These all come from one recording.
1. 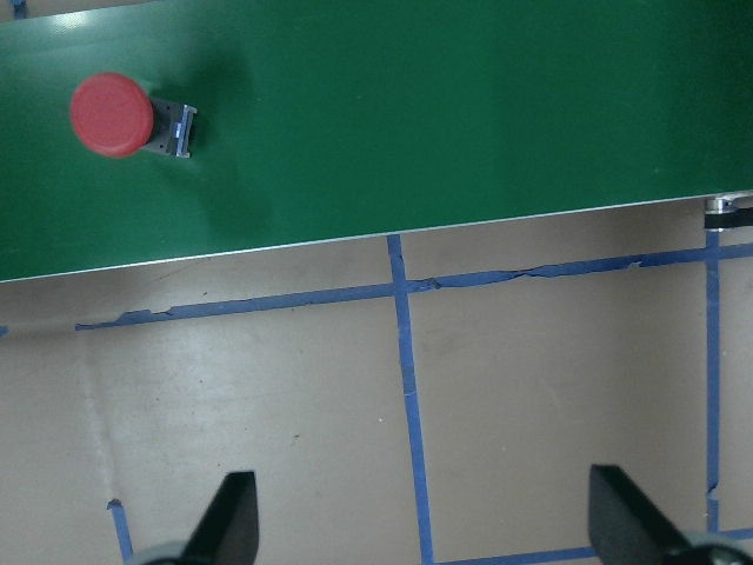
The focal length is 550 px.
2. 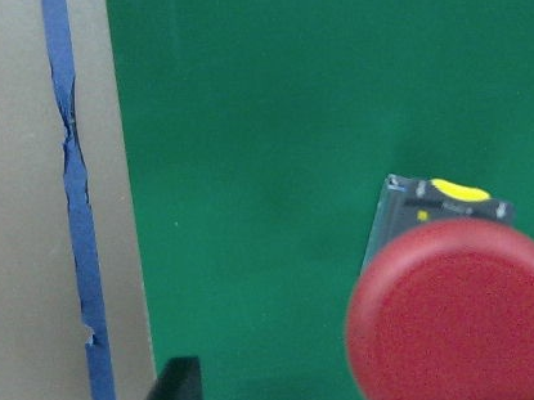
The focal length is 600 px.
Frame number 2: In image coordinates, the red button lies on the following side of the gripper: right.
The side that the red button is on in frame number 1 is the left.
